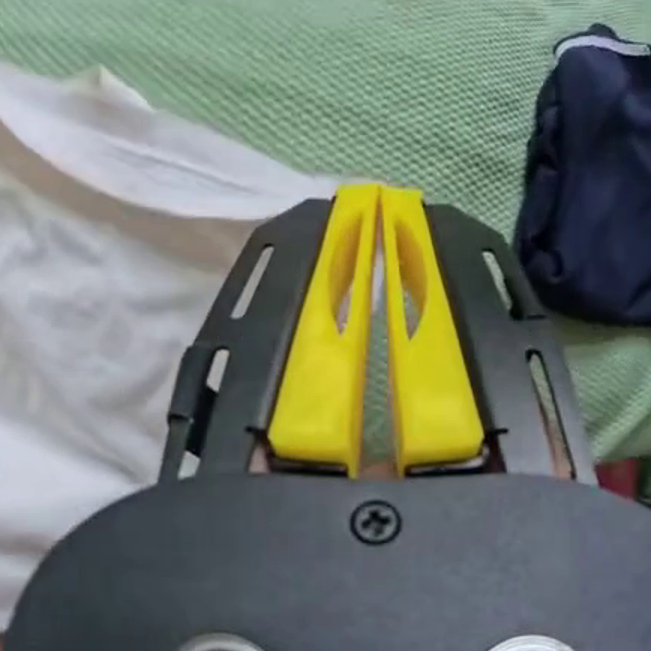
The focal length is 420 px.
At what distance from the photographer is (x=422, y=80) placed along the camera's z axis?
27.6 cm

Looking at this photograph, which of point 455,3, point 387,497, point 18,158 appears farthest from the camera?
point 455,3

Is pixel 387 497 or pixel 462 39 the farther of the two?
pixel 462 39

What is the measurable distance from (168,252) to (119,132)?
0.084 m

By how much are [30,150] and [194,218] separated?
12.1 centimetres

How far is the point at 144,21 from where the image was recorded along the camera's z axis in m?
0.226

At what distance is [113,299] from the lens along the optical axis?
0.237 meters

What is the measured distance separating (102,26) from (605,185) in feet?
1.407

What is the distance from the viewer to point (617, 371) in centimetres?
35.1

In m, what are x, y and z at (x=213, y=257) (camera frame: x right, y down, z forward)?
(-0.068, -0.039, 0.249)

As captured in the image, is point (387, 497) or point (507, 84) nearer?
point (387, 497)

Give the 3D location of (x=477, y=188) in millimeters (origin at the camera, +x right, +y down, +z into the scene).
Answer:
(121, -106, 304)

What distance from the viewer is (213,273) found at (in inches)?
9.85

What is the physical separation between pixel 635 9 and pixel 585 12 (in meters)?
0.143

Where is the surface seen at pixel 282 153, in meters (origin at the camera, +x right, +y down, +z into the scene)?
(-0.030, -0.110, 0.258)

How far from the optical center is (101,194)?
9.13 inches

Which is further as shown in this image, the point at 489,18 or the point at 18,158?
the point at 489,18

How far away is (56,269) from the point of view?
0.752 ft

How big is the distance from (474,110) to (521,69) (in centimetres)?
8.6

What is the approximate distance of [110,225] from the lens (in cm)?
23.5

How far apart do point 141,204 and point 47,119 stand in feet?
0.299

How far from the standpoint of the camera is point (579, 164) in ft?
0.948

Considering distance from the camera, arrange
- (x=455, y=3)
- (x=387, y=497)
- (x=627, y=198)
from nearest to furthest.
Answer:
(x=387, y=497)
(x=455, y=3)
(x=627, y=198)
